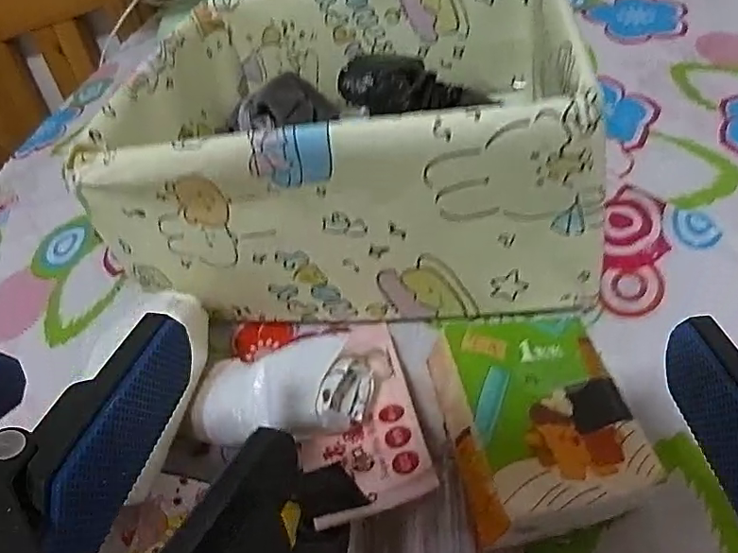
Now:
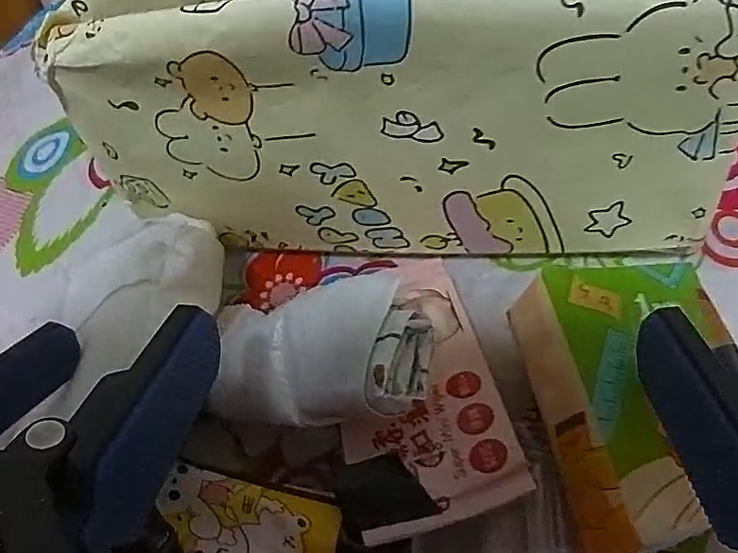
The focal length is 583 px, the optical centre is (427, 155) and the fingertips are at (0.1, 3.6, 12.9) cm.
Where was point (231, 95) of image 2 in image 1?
[212, 205]
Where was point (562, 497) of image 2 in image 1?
[464, 494]
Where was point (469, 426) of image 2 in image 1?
[393, 442]
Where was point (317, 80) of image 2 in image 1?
[273, 193]
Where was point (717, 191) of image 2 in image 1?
[597, 257]
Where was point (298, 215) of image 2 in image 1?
[270, 292]
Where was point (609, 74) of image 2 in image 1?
[480, 177]
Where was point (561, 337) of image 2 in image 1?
[456, 375]
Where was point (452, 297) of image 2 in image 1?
[390, 351]
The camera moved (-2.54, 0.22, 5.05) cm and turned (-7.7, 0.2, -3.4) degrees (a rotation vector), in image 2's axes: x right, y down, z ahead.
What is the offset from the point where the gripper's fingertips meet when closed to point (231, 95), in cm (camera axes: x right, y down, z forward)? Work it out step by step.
Same point in image 1: (212, 205)
Lens distortion: too large to triangulate
Depth by eye: about 14.2 cm
Right of the camera: about -5.0 cm
Down from the camera: about -1.5 cm
From the fingertips = (right, down, depth) - fingertips = (-5.0, -1.5, 14.2) - (0.1, 3.6, 12.9) = (-5.1, -5.1, 1.3) cm
Between the fingers? no
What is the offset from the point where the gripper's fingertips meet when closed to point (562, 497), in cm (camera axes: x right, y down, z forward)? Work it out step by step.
Same point in image 1: (464, 494)
Lens distortion: too large to triangulate
Depth by eye: about 11.3 cm
Right of the camera: about 3.1 cm
Down from the camera: about 7.8 cm
From the fingertips = (right, down, depth) - fingertips = (3.1, 7.8, 11.3) - (0.1, 3.6, 12.9) = (3.0, 4.2, -1.6) cm
Between the fingers? no
